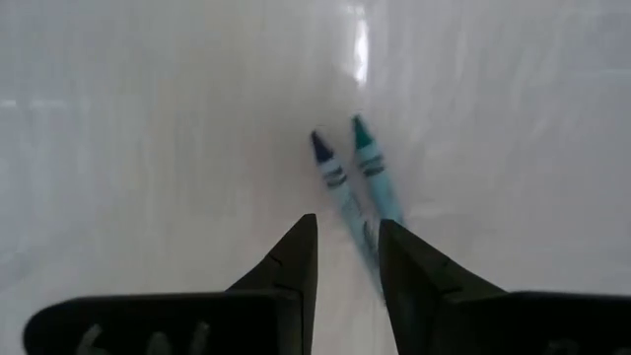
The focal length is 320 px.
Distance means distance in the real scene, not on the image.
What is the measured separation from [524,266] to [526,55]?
93 millimetres

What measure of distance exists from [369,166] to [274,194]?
0.040 metres

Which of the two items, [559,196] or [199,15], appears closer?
[199,15]

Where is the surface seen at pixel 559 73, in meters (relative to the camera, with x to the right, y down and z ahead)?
(0.100, -0.044, 0.131)

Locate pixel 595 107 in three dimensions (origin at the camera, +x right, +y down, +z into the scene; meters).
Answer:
(0.118, -0.031, 0.135)

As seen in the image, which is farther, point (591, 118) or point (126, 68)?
point (591, 118)

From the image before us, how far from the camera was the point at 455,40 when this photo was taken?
12.4 cm

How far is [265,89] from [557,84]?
12.0 cm

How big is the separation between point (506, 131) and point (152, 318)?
5.60 inches

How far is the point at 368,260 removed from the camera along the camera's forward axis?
5.40 inches

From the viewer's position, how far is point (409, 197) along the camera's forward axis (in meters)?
0.134

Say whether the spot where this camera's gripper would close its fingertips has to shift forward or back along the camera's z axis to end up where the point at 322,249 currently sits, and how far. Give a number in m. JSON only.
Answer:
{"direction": "forward", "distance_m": 0.025}

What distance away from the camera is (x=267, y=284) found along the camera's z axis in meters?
0.061

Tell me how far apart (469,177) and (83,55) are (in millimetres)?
156

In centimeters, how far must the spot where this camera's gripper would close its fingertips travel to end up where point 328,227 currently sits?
2.4

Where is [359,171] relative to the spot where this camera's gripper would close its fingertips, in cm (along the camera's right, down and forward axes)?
(0.5, -2.2, 2.0)

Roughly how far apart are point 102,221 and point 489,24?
171mm

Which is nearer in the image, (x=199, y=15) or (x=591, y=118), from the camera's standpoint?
(x=199, y=15)

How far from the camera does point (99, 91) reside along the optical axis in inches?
4.52

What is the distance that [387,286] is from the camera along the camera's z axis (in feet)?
0.288

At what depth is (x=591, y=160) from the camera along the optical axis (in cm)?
13.9

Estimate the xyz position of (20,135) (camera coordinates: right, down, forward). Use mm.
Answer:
(-109, -16, 115)

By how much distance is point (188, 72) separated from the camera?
11.7cm

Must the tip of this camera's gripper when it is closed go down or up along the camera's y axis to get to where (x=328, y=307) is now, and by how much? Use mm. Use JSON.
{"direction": "down", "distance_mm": 38}

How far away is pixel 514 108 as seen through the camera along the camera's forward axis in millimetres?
131
